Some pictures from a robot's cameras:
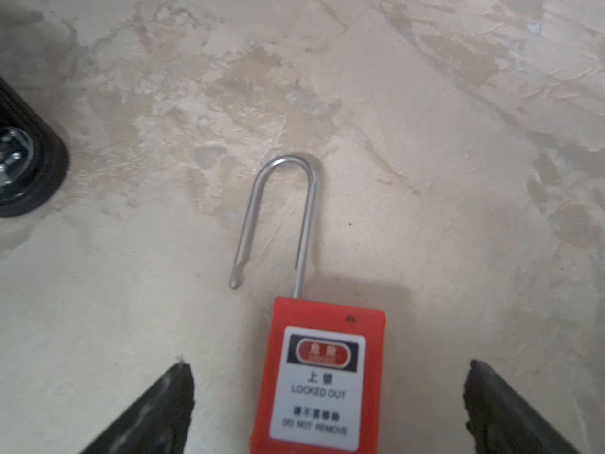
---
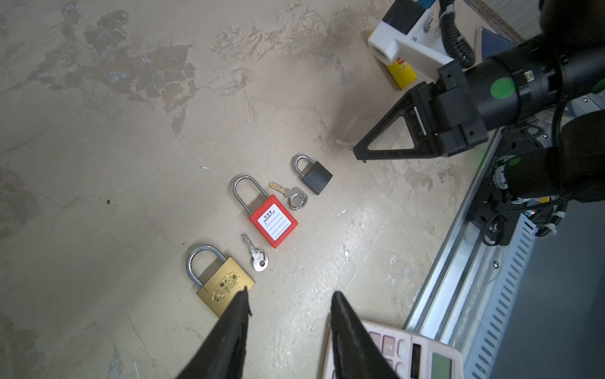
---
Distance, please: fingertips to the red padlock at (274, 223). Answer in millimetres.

approx. 150 millimeters

